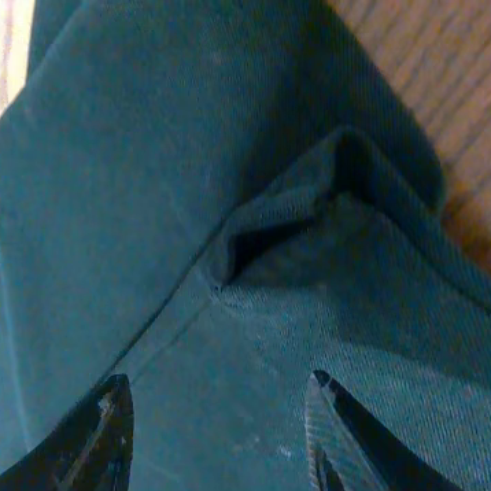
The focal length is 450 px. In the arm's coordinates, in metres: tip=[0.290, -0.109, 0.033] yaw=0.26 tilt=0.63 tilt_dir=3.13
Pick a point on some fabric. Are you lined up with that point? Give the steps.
Fabric: pixel (198, 247)
Spot straight below the gripper: (304, 332)
Gap right in the image ≈ -0.039 m
Gap up in the image ≈ 0.019 m
Image right, in the arm's axes = (cos(yaw), sin(yaw)) = (cos(0.26), sin(0.26)) = (0.966, 0.257)
Image up, in the arm's axes = (-sin(yaw), cos(yaw)) = (-0.257, 0.966)
Move = gap right × image right + gap up × image up = -0.039 × (0.966, 0.257) + 0.019 × (-0.257, 0.966) = (-0.043, 0.008) m
New position = tip + move = (0.290, -0.109) + (-0.043, 0.008) = (0.247, -0.101) m
Length of the move = √((-0.043)² + 0.008²) = 0.044 m
Lined up (within 0.02 m)? 0.044 ≥ 0.02, so no
